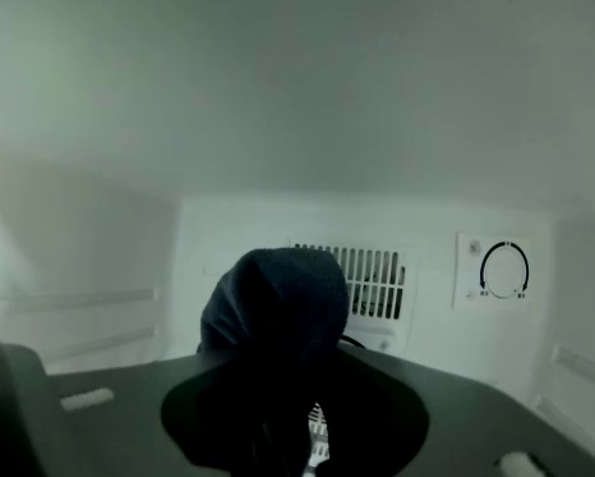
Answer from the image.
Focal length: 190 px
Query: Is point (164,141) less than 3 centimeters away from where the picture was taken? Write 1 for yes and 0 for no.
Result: 0
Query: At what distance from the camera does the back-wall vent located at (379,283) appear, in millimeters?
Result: ~123 millimeters
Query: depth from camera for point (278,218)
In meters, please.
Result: ~0.151 meters
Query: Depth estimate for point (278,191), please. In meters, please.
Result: ~0.146 meters
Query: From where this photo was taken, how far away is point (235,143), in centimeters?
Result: ~8.8 centimeters
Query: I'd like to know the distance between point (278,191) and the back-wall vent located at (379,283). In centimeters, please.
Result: ~9.9 centimeters
